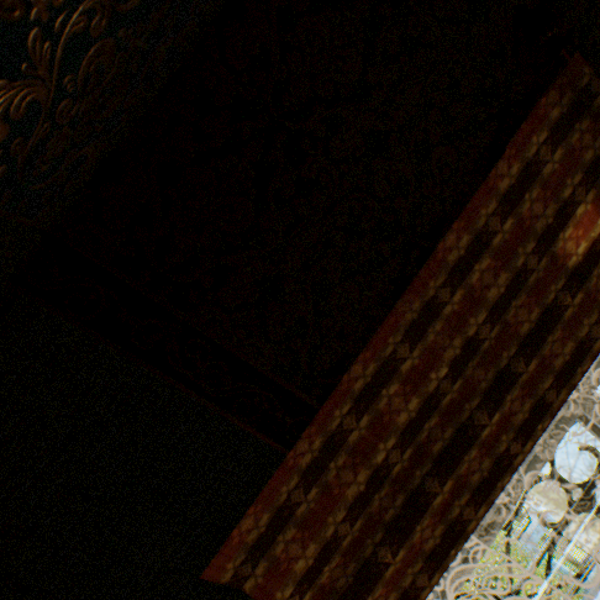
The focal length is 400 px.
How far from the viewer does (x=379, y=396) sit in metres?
1.18

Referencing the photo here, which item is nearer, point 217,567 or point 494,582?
point 217,567

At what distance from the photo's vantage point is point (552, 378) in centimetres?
130

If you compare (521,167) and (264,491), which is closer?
(264,491)

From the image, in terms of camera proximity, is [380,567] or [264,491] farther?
[380,567]

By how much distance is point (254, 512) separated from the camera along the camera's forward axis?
109 cm

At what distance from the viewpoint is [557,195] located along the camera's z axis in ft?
4.13

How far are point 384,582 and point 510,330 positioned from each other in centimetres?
90

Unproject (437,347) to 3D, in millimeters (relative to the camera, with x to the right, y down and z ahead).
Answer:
(426, 152, 1207)

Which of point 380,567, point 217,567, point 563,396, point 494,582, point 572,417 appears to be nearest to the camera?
point 217,567

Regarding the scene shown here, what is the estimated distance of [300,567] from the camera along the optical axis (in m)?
1.13

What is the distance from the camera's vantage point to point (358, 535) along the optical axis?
119cm

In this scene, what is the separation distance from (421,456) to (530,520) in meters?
24.2

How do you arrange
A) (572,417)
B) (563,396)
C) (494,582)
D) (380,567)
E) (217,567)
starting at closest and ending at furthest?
1. (217,567)
2. (380,567)
3. (563,396)
4. (572,417)
5. (494,582)

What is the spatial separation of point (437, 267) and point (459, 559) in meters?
1.22

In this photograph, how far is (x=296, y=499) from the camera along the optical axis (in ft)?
3.75

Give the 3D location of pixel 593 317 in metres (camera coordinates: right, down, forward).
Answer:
(0.99, 0.07, 1.32)

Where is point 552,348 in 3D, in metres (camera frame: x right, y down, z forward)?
(0.84, 0.17, 1.29)

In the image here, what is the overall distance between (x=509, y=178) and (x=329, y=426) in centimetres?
92

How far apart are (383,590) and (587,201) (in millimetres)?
1410

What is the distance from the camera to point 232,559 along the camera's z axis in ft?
3.59

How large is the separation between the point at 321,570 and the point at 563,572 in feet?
88.8

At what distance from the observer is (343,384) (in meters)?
1.13
